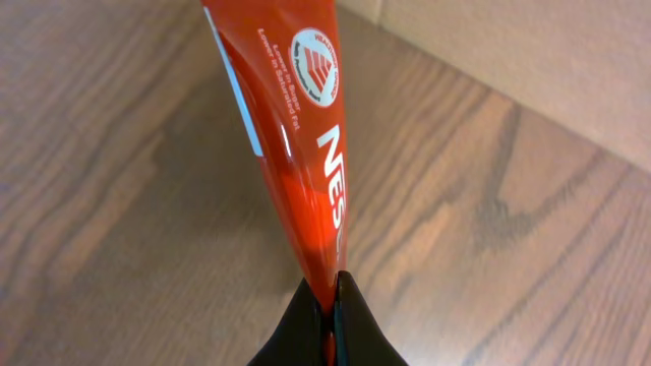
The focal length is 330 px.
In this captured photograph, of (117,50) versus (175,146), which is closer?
(175,146)

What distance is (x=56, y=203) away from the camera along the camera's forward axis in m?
0.220

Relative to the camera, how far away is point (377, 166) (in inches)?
8.76

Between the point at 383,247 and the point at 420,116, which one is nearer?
the point at 383,247

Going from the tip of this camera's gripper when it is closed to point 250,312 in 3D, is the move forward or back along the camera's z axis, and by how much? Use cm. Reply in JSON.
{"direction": "forward", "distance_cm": 10.7}

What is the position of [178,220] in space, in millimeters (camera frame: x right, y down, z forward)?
(-95, 25, 216)

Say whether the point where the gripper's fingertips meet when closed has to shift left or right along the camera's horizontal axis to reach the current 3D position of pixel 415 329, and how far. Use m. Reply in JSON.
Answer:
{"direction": "right", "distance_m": 0.056}

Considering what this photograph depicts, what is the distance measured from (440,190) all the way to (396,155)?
3.8 centimetres

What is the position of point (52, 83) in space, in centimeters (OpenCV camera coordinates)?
(-20.1, -7.3, 24.3)

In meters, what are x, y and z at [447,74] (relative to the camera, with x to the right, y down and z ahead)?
(0.090, -0.077, 0.238)

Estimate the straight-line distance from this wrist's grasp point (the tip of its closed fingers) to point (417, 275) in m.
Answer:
0.127

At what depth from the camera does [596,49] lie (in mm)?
171

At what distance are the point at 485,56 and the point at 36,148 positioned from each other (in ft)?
1.034

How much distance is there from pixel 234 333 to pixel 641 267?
25.5cm

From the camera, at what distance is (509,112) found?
23.0cm

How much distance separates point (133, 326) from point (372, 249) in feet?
0.508

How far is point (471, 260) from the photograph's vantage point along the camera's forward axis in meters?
0.206

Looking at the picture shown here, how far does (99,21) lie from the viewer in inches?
10.07

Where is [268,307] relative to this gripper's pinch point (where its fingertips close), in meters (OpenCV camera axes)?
(-0.033, 0.043, 0.107)

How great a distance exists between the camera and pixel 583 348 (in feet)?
0.635

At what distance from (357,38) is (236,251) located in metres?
0.177

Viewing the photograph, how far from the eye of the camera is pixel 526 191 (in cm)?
21.6

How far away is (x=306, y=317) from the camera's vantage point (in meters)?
0.072

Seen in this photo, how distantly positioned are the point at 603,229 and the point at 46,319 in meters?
0.356

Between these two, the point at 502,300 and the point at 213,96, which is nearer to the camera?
the point at 502,300
